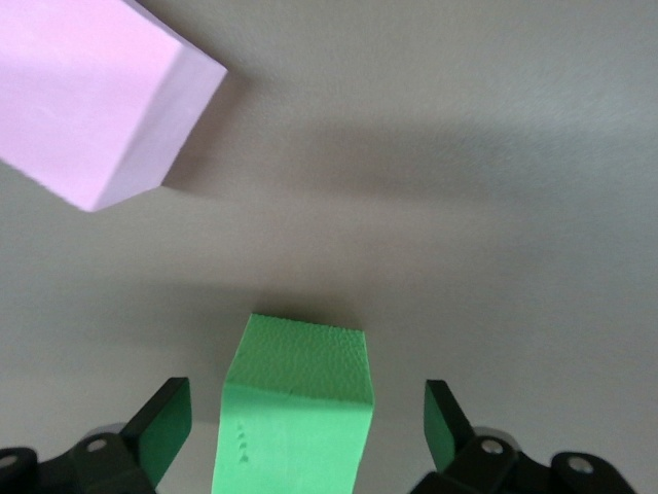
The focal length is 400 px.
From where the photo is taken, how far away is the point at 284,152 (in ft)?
0.602

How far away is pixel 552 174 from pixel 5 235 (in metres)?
0.266

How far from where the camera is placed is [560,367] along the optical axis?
0.224 metres

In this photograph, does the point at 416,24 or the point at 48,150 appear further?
the point at 416,24

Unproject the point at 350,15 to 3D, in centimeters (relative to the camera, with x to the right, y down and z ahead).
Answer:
(0.8, -10.0, 16.7)

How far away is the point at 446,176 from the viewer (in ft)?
0.621

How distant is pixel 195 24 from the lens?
0.167 meters

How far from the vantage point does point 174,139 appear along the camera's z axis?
162 millimetres

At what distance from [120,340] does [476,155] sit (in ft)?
0.667

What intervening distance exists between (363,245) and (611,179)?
0.409 feet

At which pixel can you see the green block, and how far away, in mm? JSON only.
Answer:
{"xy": [296, 413], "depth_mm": 154}

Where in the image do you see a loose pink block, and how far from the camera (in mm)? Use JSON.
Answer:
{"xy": [98, 93], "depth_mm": 118}

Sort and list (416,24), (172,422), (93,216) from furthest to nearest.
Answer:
(93,216) → (416,24) → (172,422)

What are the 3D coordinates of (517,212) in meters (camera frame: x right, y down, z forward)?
(0.091, -0.019, 0.196)

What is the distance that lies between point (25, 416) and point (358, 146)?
23.5 centimetres

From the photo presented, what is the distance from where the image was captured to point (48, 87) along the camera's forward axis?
4.63 inches

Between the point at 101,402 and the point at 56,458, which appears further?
the point at 101,402

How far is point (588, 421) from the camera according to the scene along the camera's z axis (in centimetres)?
23.6

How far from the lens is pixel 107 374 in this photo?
216 millimetres
